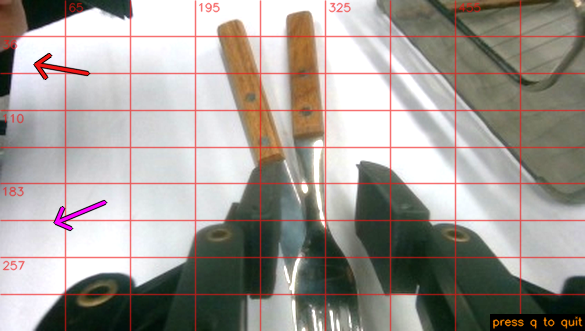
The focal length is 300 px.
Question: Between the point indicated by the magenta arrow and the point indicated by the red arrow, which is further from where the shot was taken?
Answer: the point indicated by the red arrow

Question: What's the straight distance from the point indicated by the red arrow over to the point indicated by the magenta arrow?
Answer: about 13.9 centimeters

